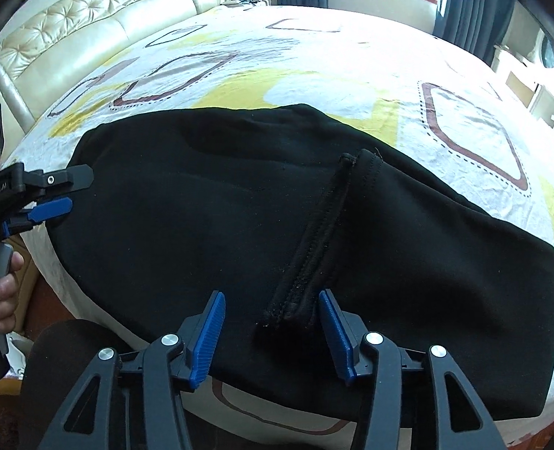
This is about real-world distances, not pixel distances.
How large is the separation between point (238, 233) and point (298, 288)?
5.3 centimetres

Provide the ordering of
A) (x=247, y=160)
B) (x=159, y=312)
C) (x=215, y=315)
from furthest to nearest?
(x=247, y=160) → (x=159, y=312) → (x=215, y=315)

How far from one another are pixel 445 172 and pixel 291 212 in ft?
0.592

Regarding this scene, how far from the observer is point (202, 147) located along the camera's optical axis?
18.8 cm

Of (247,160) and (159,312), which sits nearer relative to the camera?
(159,312)

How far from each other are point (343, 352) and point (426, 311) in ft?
0.244

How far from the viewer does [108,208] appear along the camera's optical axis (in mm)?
161

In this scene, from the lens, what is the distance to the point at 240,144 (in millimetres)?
183

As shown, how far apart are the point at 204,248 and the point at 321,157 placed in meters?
0.113

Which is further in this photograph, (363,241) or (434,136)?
(434,136)

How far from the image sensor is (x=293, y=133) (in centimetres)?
18.9

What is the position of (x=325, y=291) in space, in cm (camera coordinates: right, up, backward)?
(2.5, -3.4, -11.2)

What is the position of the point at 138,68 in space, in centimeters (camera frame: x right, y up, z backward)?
(-37.9, 44.4, -43.3)

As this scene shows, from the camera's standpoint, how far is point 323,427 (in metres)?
0.098

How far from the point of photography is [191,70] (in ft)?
1.127

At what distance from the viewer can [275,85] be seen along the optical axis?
10.67 inches

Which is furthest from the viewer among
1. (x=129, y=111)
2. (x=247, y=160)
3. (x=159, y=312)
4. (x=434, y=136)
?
(x=129, y=111)

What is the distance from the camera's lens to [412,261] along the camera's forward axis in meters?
0.114

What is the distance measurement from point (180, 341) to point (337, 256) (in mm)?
93

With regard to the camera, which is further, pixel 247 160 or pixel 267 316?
pixel 247 160

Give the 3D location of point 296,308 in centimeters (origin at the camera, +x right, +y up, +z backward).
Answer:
(1.0, -4.3, -11.3)

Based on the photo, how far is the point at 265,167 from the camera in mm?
172

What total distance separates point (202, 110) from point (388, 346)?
0.799ft
